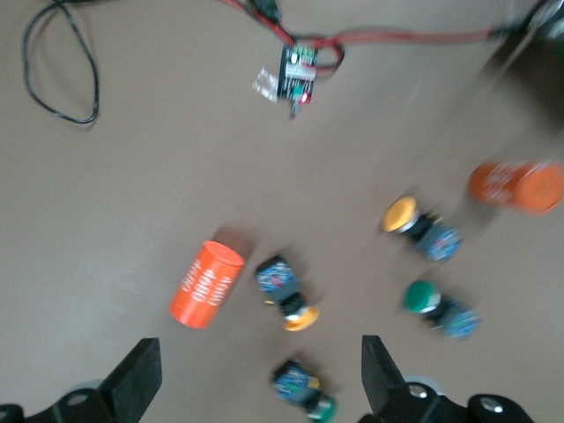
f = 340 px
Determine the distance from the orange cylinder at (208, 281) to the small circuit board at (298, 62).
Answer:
23.4 centimeters
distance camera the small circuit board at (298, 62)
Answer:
33.8 centimeters
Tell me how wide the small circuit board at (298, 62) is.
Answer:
3.6 centimeters
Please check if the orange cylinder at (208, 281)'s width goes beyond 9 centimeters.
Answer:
Nope
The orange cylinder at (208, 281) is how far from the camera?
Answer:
33.4 centimeters
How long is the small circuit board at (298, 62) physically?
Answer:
6.9 centimeters
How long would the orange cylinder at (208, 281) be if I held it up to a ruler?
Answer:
8.8 centimeters
